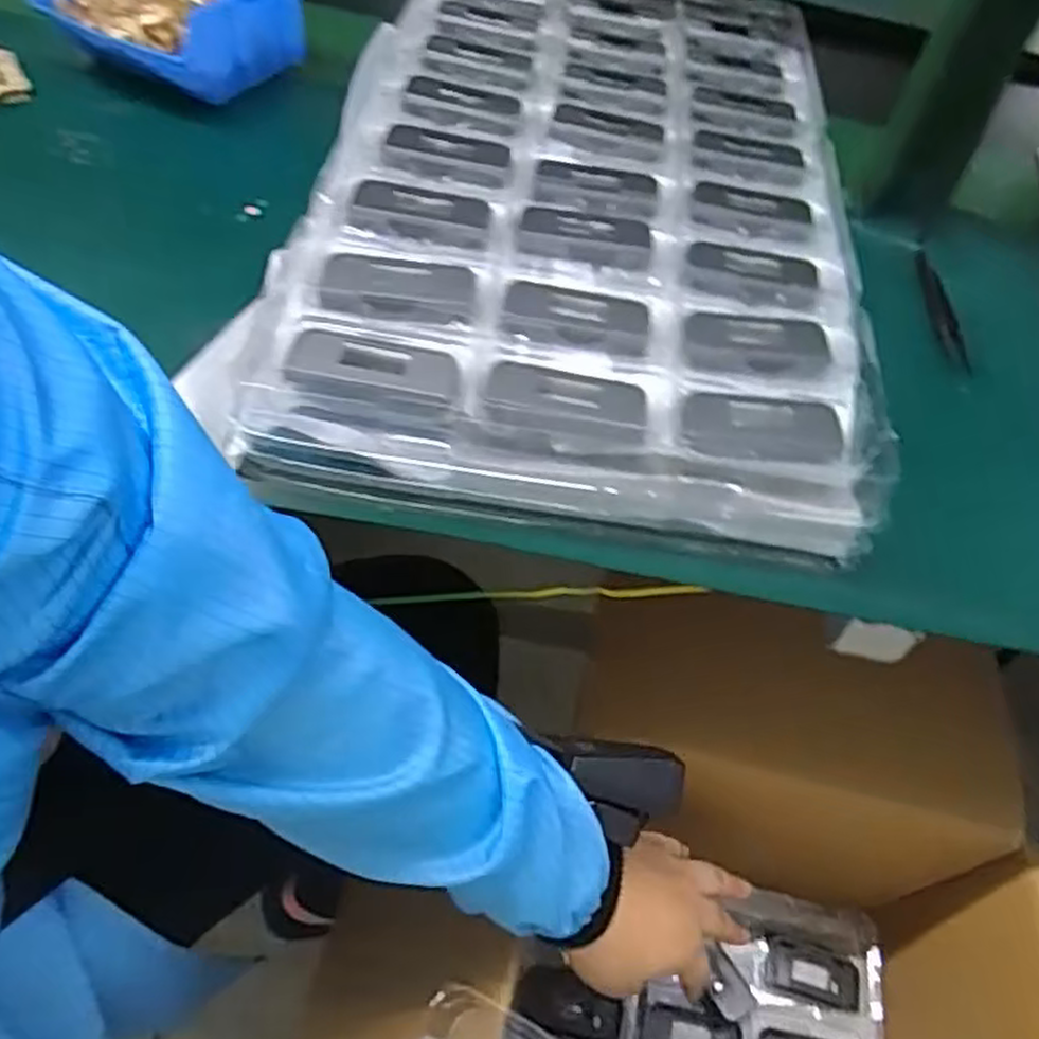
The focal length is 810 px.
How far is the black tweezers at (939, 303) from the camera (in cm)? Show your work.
Opposite edges: (919, 250), (960, 371)
Real span parallel to the image plane ~ 8.3 cm
Span in the image = sqrt((960 - 919)**2 + (371 - 250)**2) = 128 px
Depth = focal length * real span / span in the image = 810 * 8.3 / 128 = 52.5 cm
